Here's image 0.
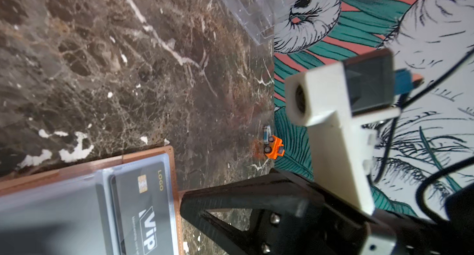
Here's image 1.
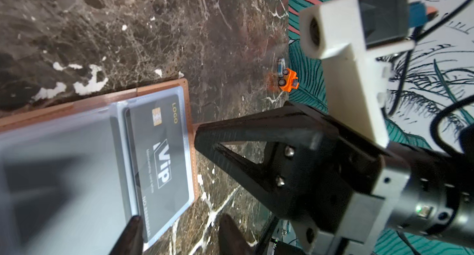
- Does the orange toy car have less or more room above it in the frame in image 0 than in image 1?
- more
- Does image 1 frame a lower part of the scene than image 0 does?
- yes
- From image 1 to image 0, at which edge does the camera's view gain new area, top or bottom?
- top
